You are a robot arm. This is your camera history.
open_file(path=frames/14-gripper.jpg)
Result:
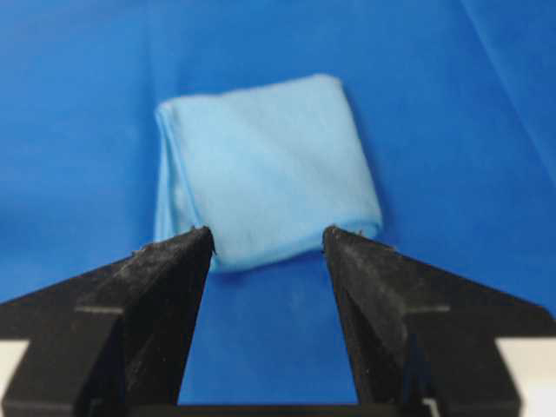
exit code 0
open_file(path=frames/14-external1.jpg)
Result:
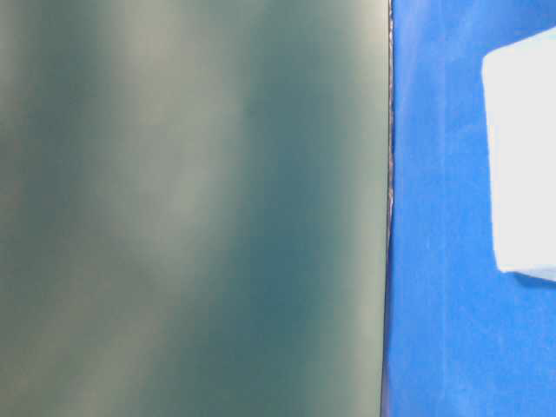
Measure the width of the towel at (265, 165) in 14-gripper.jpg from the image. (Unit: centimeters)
Roughly 15.2 cm.
